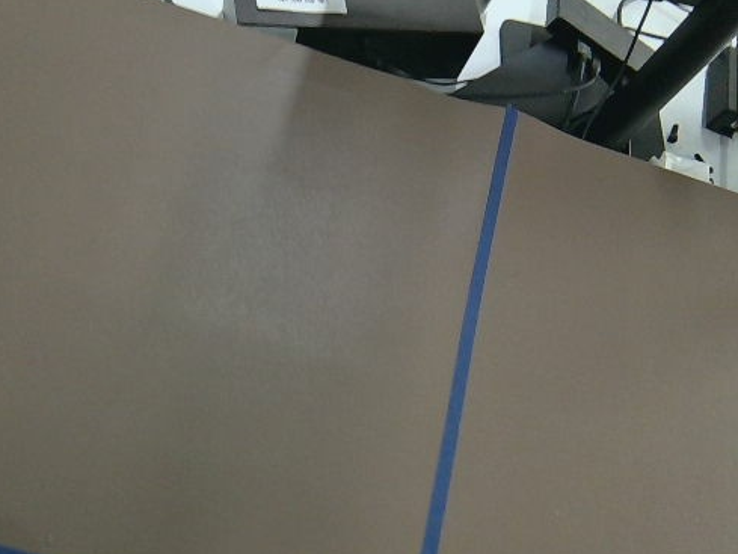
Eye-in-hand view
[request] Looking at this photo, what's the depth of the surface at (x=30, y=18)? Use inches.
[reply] 19.9
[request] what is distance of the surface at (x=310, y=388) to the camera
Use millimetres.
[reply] 444
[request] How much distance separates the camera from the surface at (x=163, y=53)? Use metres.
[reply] 0.526
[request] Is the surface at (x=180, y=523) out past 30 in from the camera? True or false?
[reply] false
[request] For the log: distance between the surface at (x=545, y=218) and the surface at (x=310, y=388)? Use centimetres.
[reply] 24.1
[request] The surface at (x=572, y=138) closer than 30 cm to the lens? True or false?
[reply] false
